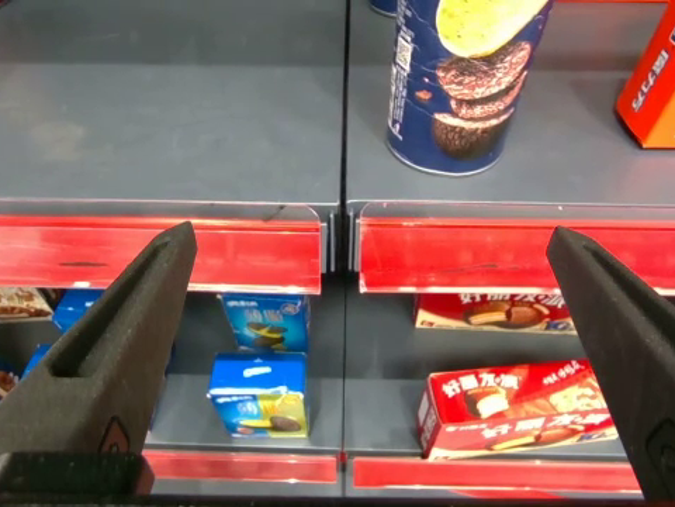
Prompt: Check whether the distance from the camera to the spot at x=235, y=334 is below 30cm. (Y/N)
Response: N

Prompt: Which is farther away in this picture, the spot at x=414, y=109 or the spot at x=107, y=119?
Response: The spot at x=107, y=119

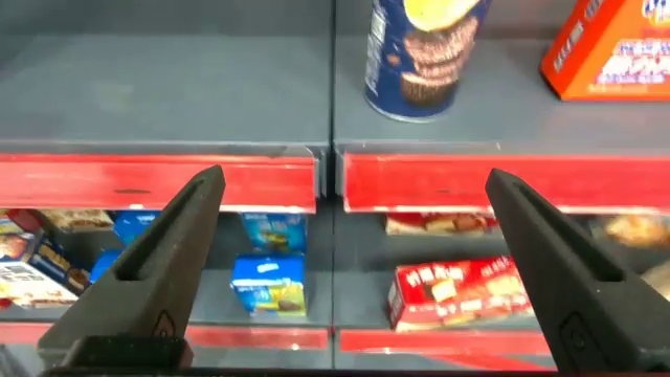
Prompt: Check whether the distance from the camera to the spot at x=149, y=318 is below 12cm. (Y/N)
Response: Y

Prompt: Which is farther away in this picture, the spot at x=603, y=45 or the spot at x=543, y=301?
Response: The spot at x=603, y=45

